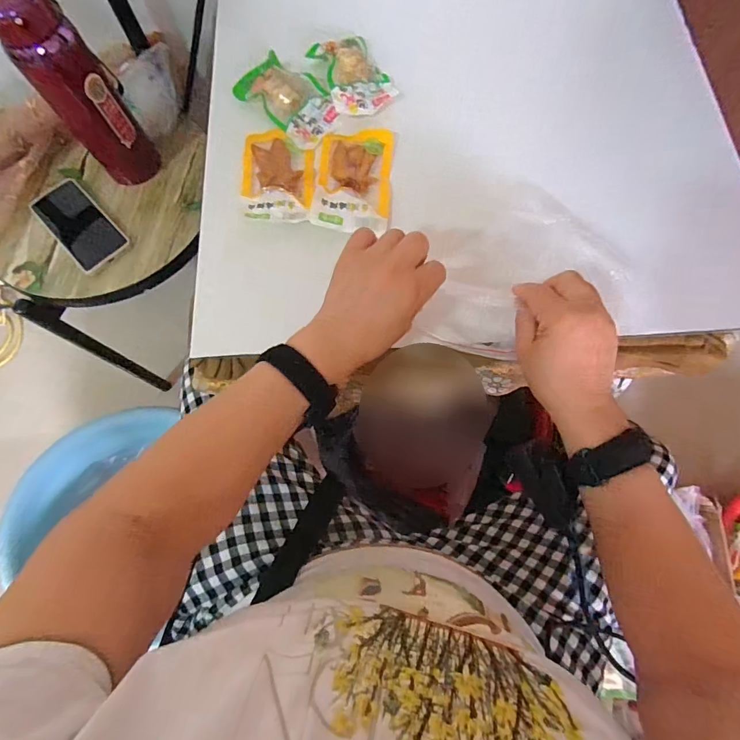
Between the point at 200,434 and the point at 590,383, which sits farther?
the point at 590,383

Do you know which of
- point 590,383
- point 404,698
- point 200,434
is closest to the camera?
point 404,698

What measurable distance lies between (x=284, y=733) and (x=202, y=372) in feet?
1.070

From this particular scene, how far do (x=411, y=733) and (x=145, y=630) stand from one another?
152mm

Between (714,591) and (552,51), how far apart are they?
0.669 meters

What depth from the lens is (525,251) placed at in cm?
43.8

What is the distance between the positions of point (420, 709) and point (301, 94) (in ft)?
1.902

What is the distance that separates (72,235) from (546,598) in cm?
93.7

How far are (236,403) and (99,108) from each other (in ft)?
1.577

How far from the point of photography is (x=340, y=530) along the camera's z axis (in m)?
0.458

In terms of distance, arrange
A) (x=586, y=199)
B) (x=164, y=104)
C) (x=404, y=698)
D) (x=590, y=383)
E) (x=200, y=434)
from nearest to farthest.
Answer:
(x=404, y=698) → (x=200, y=434) → (x=590, y=383) → (x=586, y=199) → (x=164, y=104)

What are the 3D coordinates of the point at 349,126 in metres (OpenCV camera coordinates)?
(-0.024, -0.285, 0.497)

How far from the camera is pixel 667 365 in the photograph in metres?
0.416

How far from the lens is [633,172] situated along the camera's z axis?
1.766 ft

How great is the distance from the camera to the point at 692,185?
49.2cm

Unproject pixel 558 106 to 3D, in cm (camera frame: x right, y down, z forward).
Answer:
(26.4, -36.9, 59.2)

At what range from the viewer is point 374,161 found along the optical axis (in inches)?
18.78

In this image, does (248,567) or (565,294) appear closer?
(565,294)

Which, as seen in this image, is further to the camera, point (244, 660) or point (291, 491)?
point (291, 491)

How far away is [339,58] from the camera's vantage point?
0.501 meters

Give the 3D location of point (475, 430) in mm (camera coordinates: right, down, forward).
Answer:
(168, 96, 672)

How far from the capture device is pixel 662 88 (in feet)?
1.712

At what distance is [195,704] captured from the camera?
0.612ft
